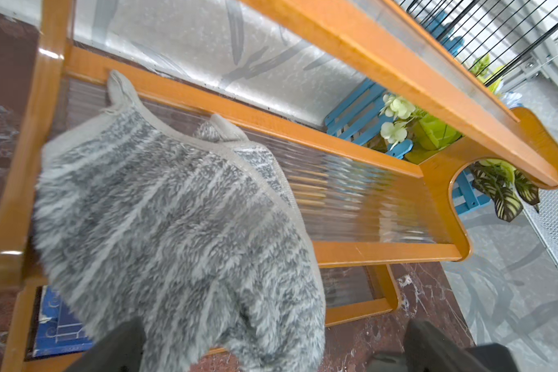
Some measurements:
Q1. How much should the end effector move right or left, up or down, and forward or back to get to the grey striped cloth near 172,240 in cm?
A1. You'd move 5.0 cm to the left, 0.0 cm up and 4.8 cm forward.

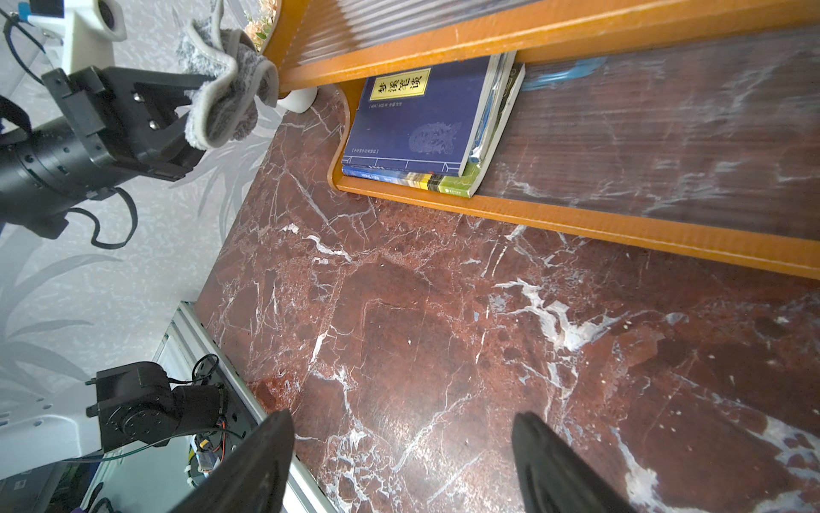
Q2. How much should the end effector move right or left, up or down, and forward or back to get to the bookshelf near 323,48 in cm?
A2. You'd move 7.9 cm to the left, 13.3 cm up and 27.2 cm forward.

